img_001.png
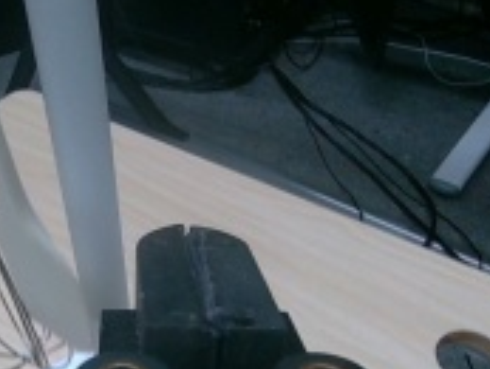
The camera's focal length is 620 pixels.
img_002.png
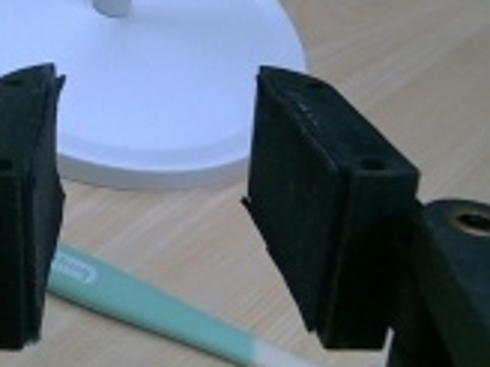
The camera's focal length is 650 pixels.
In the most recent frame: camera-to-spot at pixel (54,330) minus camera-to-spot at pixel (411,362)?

0.13m

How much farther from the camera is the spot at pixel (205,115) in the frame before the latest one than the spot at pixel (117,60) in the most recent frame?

1.49m

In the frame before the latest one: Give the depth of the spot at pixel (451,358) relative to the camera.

0.46m

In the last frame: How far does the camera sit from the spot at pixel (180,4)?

0.33m

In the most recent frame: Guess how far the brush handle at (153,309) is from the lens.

0.22m

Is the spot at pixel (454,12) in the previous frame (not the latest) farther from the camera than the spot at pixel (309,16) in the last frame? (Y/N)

Y

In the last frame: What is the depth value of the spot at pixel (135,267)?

0.24m

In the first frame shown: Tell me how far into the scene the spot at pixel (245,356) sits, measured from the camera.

0.08m

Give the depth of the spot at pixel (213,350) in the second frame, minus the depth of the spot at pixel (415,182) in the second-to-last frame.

-1.33m

